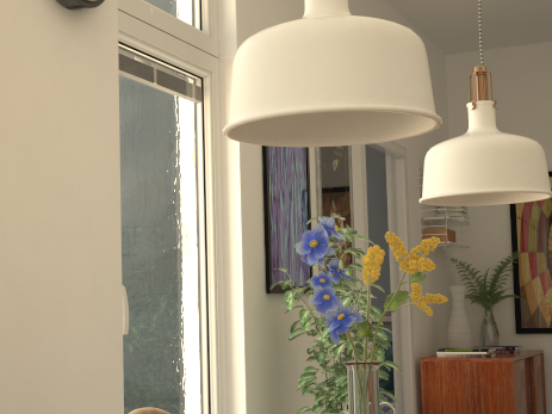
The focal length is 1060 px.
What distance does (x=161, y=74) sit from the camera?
3.96 meters

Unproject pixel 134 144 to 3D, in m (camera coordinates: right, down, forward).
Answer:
(-0.50, -0.22, 3.72)

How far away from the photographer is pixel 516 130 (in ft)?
25.8

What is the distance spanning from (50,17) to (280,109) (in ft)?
7.07

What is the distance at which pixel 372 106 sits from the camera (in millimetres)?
1037

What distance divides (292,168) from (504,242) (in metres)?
3.39

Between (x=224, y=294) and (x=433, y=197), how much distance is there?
2475mm

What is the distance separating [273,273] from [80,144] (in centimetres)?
156

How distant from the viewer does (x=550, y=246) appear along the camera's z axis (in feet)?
25.2

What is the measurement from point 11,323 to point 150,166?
118 centimetres

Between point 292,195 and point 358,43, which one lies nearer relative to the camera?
point 358,43

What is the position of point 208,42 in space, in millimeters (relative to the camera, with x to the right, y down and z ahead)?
(-276, -666, 4288)

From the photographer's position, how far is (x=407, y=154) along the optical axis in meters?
6.84

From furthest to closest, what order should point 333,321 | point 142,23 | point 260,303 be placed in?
point 260,303 > point 142,23 > point 333,321

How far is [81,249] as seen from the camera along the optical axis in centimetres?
313

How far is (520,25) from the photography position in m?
7.34

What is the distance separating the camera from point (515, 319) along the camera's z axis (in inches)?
304

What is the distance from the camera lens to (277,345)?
15.0 feet

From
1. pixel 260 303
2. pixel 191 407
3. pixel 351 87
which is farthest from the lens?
pixel 260 303

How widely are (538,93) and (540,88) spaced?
0.04 m

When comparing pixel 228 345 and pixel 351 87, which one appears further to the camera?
pixel 228 345

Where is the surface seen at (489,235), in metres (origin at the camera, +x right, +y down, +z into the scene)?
(1.52, 0.21, 7.86)

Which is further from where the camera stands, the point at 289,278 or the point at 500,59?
the point at 500,59
